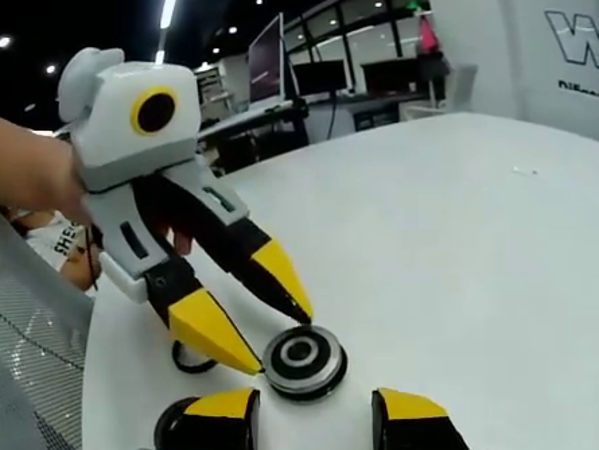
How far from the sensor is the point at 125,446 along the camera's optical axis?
0.346 feet

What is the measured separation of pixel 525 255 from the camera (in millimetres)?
180

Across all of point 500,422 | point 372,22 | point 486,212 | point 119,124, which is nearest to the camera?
point 500,422

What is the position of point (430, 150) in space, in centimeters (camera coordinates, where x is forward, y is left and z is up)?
(48.4, -24.2, 14.5)

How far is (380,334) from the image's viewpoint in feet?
0.510

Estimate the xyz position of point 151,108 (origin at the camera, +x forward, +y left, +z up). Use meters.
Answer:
(0.128, 0.079, 0.063)

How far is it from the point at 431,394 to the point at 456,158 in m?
0.419

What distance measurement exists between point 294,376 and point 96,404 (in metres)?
0.154

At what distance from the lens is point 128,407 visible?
0.434ft

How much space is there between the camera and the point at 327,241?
26.4 cm

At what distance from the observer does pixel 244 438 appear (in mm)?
64

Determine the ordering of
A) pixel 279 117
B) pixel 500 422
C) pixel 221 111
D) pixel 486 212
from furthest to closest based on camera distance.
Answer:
pixel 221 111, pixel 279 117, pixel 486 212, pixel 500 422

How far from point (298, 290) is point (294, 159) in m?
0.472

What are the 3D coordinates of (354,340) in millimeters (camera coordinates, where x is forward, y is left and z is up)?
(157, -32, -68)

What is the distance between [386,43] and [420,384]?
3653 millimetres

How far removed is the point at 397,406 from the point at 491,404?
0.223ft

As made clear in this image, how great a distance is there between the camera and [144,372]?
159mm

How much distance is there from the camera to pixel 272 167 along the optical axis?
0.563m

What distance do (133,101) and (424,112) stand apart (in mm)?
1804

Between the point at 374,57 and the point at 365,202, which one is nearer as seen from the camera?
the point at 365,202

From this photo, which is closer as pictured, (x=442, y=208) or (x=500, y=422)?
(x=500, y=422)

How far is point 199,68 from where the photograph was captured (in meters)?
3.987

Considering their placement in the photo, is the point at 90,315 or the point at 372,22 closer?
the point at 90,315
